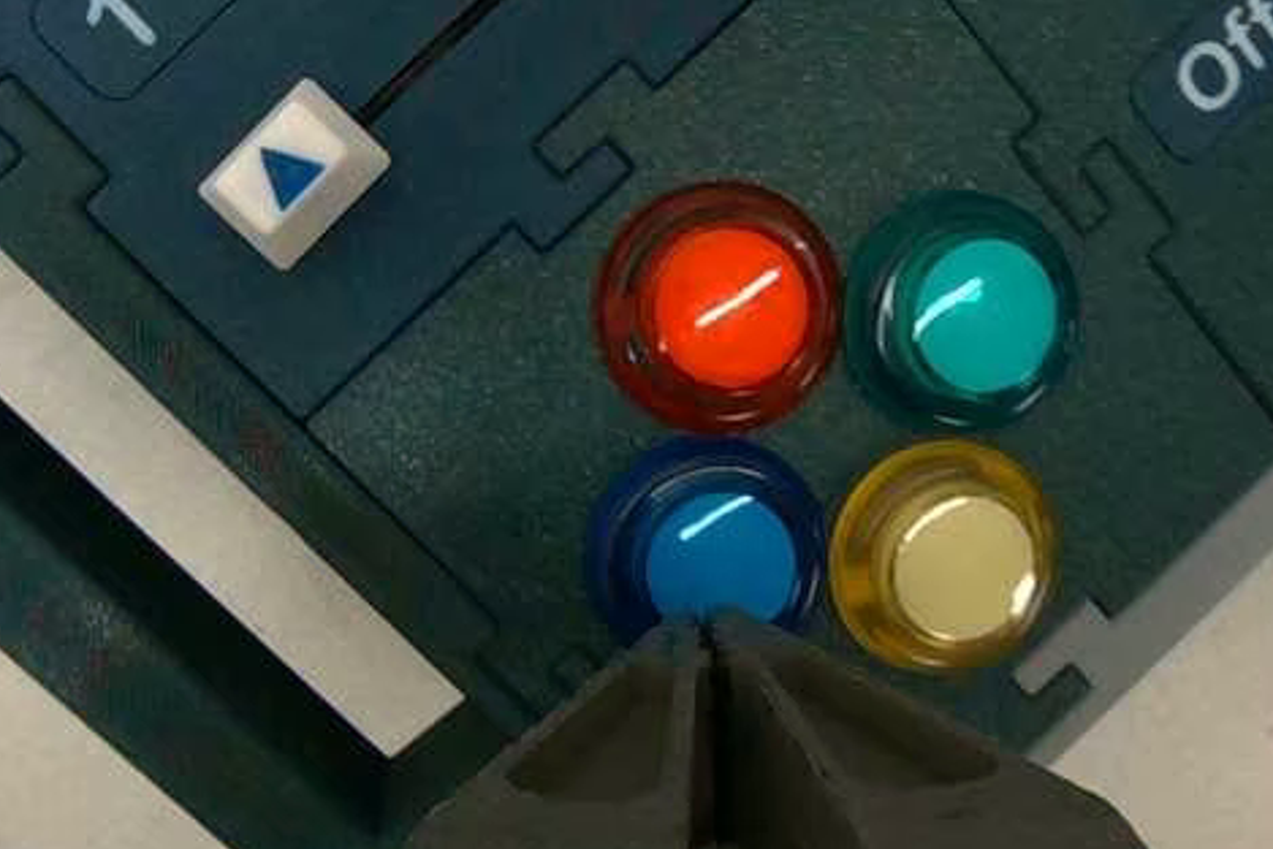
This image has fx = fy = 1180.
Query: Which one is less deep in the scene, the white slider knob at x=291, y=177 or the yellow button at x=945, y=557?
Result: The white slider knob.
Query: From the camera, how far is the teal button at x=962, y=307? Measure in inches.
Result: 6.0 in.
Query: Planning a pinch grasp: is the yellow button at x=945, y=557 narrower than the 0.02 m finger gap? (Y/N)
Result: N.
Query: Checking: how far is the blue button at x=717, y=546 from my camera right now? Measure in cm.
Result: 15.3 cm.
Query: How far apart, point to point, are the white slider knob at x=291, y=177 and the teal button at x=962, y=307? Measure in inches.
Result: 3.3 in.
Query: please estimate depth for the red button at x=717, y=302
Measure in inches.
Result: 5.8 in.
